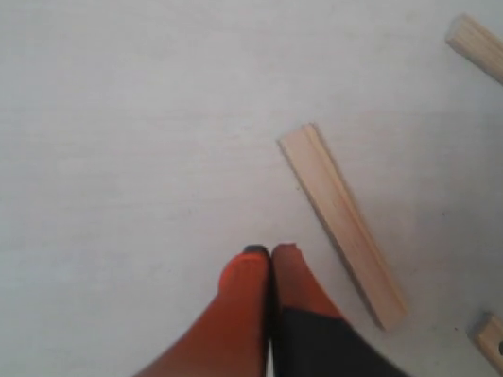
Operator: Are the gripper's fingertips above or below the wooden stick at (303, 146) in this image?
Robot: Below
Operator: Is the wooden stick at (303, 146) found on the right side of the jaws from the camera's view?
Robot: Yes
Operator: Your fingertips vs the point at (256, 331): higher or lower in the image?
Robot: Higher
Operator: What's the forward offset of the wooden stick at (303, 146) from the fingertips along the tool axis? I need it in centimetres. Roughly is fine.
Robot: 11cm
